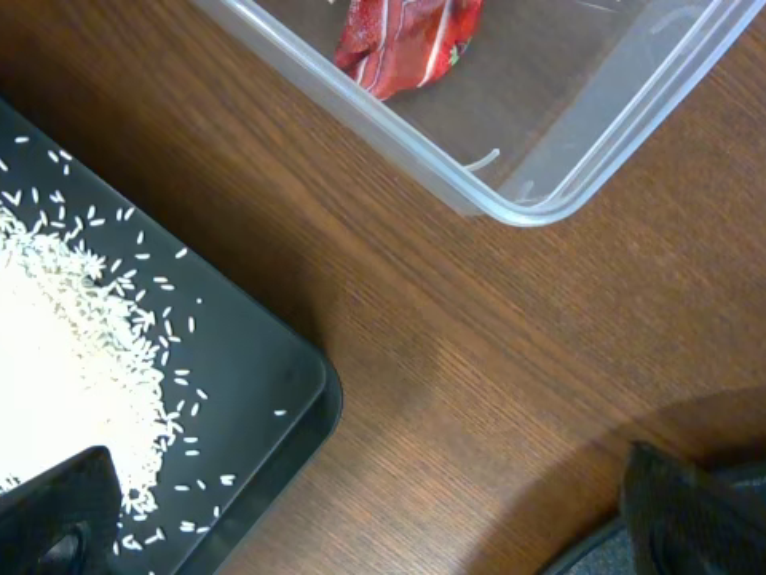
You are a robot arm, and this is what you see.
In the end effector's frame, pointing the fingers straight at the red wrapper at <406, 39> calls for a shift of 1.4 cm right and 7.1 cm up.
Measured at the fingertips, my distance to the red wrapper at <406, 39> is 18.4 cm.
